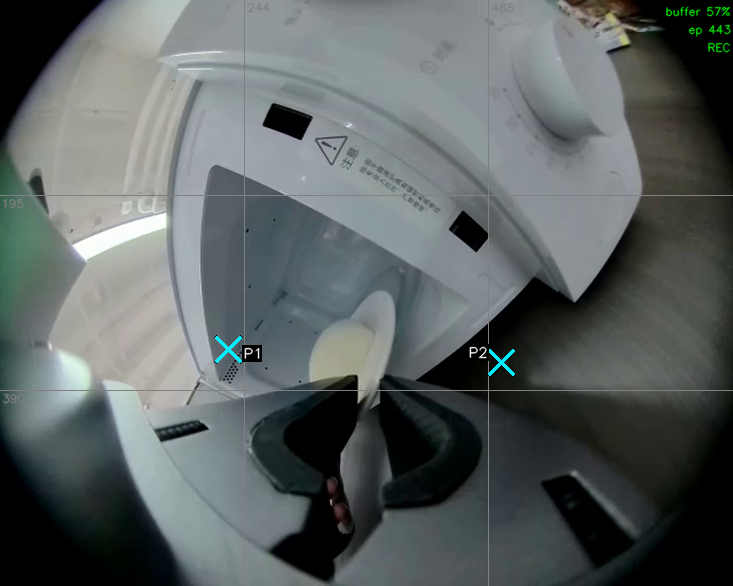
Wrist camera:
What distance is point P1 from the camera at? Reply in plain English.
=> 0.197 m or so.
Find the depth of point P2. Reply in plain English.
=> Estimated at 0.108 m.
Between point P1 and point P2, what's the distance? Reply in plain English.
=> That's roughly 0.315 m.
